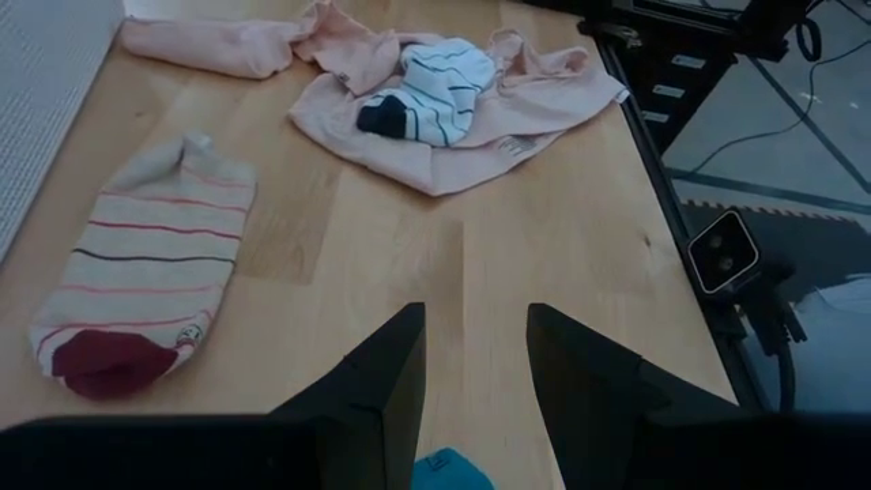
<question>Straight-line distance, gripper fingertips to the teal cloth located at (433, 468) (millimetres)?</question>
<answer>109</answer>
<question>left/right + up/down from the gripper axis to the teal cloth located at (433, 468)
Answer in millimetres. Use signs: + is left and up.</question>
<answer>13, -97</answer>
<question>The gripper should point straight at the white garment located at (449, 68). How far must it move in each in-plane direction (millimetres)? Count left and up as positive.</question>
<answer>2, 72</answer>
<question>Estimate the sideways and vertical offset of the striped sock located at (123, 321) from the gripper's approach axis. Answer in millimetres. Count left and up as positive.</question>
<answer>157, -46</answer>
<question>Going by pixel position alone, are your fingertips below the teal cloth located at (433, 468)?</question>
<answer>no</answer>
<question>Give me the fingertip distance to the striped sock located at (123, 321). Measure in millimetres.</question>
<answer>183</answer>
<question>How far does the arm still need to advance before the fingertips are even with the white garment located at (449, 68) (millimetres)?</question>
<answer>300</answer>
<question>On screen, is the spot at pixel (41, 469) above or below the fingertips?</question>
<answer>below</answer>
